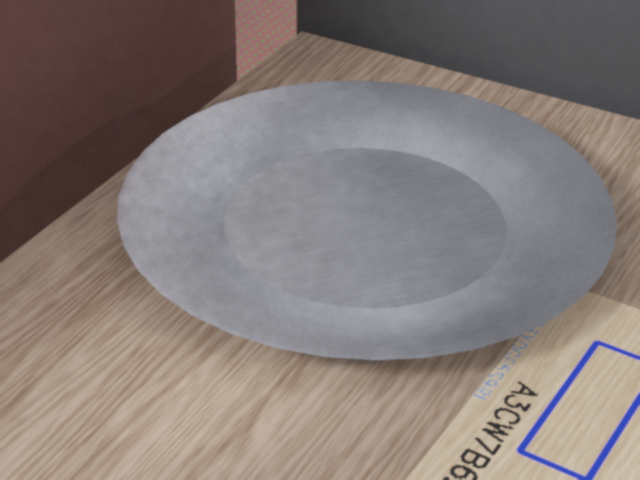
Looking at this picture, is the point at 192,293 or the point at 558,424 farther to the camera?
the point at 192,293

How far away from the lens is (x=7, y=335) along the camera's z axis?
590 millimetres

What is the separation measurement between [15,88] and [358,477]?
0.318 m

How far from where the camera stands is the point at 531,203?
2.201 ft

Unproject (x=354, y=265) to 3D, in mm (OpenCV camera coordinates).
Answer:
(17, 13, 632)

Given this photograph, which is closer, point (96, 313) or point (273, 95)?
point (96, 313)

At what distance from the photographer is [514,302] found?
1.950ft

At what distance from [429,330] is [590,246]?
0.346 ft

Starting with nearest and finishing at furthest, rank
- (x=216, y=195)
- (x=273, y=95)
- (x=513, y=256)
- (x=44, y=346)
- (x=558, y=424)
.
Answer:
1. (x=558, y=424)
2. (x=44, y=346)
3. (x=513, y=256)
4. (x=216, y=195)
5. (x=273, y=95)

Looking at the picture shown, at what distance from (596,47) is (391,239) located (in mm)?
212

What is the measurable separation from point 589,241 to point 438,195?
9.2 centimetres

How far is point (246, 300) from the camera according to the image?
59.6cm

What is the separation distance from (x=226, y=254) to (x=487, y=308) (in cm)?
13.5

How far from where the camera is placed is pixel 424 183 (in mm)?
694

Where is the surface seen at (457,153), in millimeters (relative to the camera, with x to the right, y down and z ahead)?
(78, -49, 715)

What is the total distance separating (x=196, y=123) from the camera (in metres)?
0.718

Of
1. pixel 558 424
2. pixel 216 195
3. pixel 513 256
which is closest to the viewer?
pixel 558 424

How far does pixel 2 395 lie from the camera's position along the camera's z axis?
1.825ft

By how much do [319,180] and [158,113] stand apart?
188mm

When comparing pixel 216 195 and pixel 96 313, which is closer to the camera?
pixel 96 313

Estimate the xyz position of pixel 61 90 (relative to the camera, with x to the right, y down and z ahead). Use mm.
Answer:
(-152, -88, 740)

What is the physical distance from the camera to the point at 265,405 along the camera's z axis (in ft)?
1.816

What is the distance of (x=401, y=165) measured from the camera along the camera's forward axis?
2.327 ft
